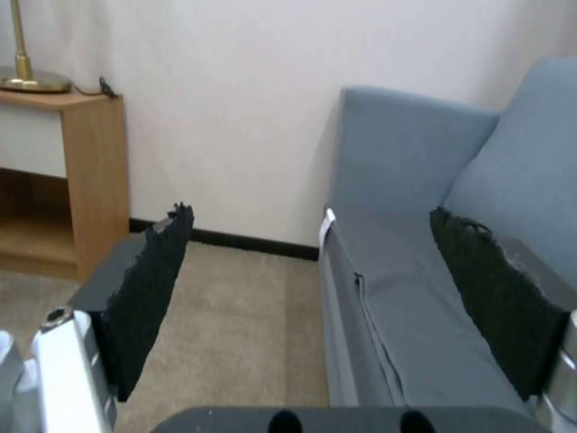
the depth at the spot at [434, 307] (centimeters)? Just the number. 55.3
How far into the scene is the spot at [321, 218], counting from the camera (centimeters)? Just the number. 123.3
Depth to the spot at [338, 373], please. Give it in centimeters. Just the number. 60.4
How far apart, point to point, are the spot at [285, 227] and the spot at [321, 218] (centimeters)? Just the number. 15.4
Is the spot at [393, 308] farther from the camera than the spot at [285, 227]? no
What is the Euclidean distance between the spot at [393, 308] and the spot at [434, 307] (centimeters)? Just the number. 9.0
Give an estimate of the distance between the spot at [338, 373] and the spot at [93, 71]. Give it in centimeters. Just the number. 117.1
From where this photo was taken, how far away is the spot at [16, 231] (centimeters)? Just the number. 101.1
